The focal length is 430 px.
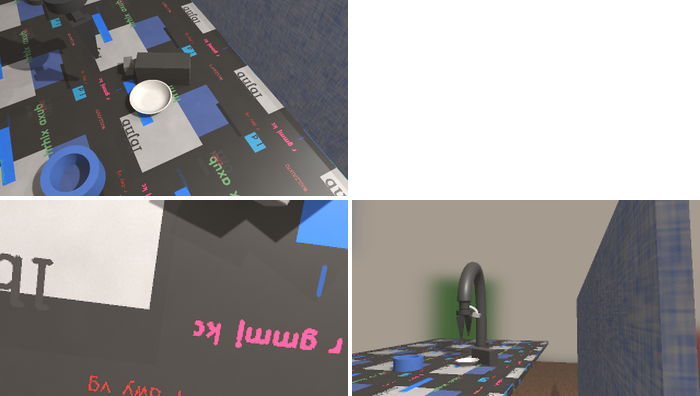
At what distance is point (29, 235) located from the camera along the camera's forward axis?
20.0 cm

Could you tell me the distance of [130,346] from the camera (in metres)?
0.216

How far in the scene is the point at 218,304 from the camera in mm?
215

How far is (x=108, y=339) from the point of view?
214mm

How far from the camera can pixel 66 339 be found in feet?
0.696

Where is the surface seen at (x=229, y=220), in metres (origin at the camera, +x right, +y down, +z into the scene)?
(0.026, -0.036, 0.207)

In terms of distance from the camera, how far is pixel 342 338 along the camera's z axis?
0.224m

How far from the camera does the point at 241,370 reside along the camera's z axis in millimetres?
223

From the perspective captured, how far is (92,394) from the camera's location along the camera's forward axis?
0.219 m

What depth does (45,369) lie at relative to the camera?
21.4cm

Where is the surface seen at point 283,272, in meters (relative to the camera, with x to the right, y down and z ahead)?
(0.052, -0.012, 0.214)
